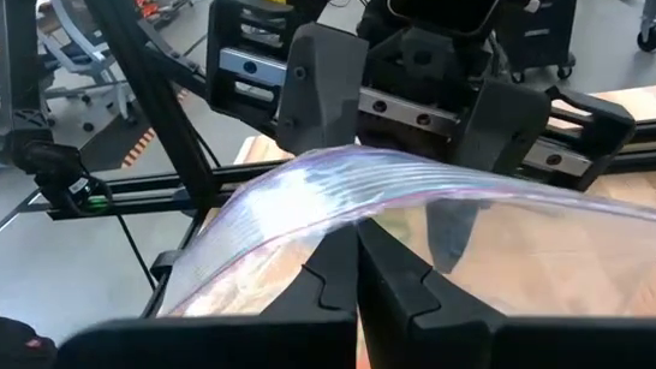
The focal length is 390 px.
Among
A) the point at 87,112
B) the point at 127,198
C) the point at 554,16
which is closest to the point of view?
the point at 127,198

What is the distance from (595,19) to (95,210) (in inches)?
115.38

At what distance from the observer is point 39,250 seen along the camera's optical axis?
5.741ft

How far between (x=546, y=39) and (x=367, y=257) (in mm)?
2192

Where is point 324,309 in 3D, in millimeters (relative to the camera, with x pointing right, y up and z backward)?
(-1, -19, -62)

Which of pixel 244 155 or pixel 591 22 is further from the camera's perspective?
pixel 591 22

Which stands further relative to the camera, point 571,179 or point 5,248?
point 5,248

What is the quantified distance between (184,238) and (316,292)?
19.09 inches

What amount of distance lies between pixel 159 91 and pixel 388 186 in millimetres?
417

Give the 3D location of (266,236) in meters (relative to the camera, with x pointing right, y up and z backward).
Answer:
(-0.016, -0.013, -0.101)

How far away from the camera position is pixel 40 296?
59.70 inches

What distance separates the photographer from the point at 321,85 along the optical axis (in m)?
0.147

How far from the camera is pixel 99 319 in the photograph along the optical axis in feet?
4.444

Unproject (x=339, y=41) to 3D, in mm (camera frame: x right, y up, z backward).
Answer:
(4, 55, -148)

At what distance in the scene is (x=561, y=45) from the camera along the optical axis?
1.882 meters

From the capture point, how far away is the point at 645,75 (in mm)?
1834

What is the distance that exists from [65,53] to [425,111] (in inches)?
120.37

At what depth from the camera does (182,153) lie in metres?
0.499

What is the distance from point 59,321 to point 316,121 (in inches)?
64.42

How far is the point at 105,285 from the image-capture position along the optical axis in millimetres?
1480

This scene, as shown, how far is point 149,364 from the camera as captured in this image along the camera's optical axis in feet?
0.119

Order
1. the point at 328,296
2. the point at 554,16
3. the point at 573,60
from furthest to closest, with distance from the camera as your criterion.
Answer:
the point at 573,60 → the point at 554,16 → the point at 328,296

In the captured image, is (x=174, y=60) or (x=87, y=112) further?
(x=87, y=112)
